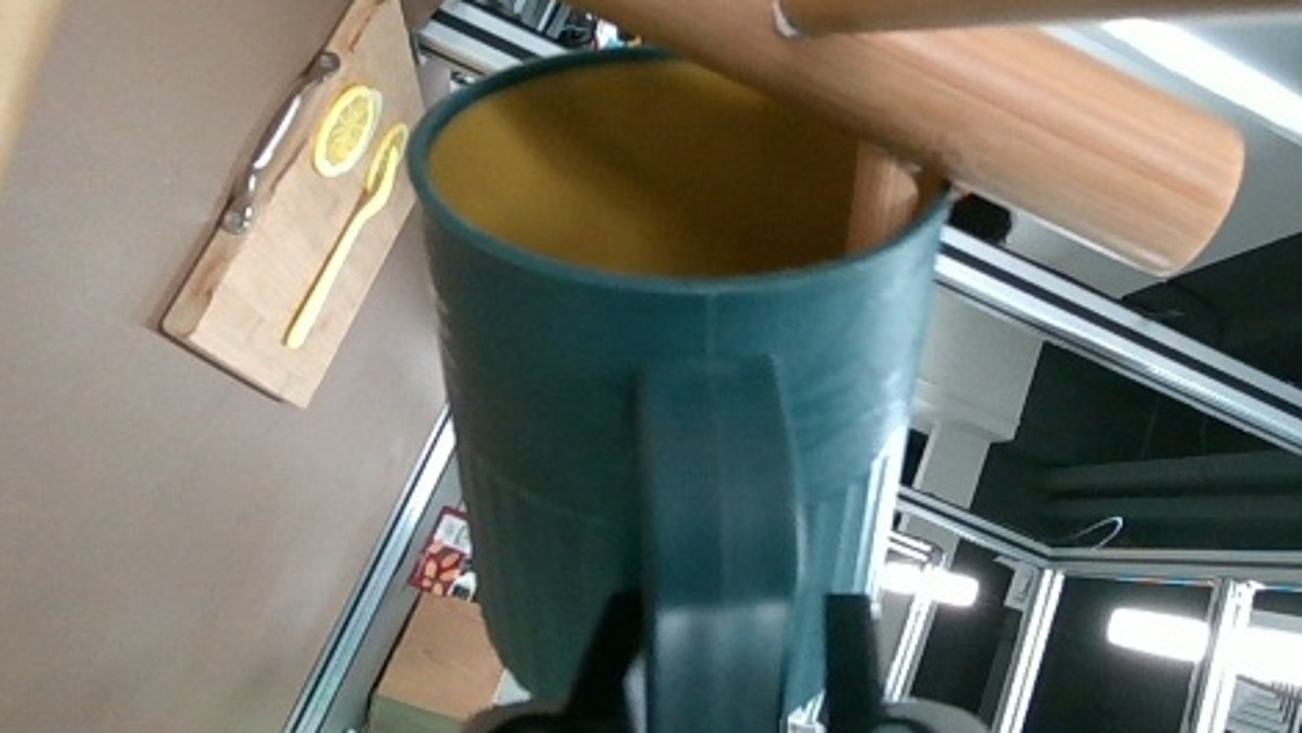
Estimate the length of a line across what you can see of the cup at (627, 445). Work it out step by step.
True size ~ 6.3 cm
Opposite edges: (454, 414), (892, 494)
Size in pixels = sqrt((892 - 454)**2 + (494 - 414)**2) = 445 px
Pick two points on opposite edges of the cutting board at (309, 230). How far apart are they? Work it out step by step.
True size ~ 24.3 cm
Opposite edges: (230, 372), (410, 51)
Size in pixels = sqrt((410 - 230)**2 + (372 - 51)**2) = 368 px
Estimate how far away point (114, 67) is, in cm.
42.0
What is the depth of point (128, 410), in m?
0.571
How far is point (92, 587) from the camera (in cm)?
63.3
